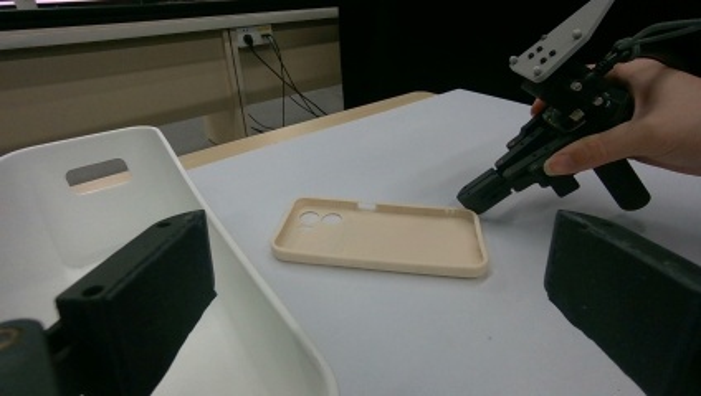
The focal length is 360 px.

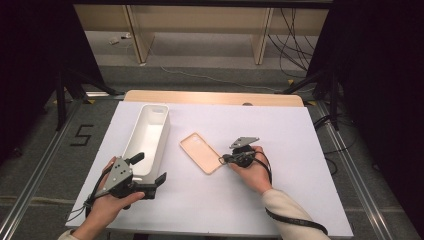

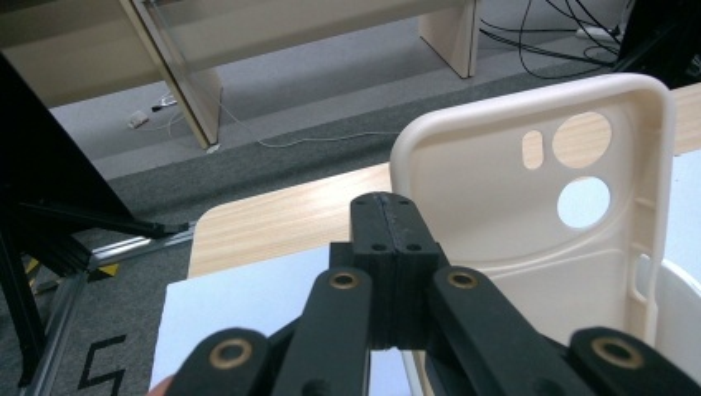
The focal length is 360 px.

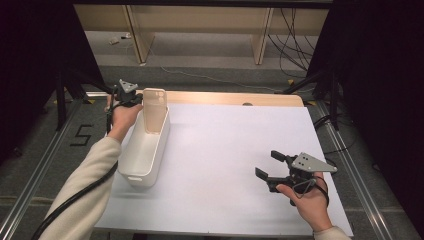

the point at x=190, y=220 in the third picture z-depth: 1234 mm.
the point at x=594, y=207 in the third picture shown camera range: 258 mm.
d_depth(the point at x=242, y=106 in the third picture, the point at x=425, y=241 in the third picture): 1666 mm.
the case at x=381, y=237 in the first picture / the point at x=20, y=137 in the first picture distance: 1547 mm.
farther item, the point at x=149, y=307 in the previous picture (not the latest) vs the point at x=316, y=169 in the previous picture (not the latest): The point at x=316, y=169 in the previous picture (not the latest).
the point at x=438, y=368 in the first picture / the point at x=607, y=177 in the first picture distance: 226 mm.
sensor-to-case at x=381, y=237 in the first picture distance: 308 mm.
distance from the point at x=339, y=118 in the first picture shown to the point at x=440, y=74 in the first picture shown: 820 mm.
